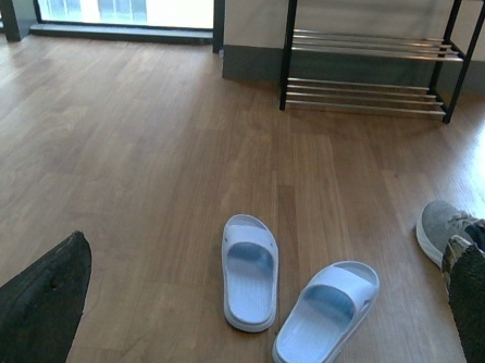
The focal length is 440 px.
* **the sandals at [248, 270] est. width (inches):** 3.4
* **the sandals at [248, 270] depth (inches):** 27.6
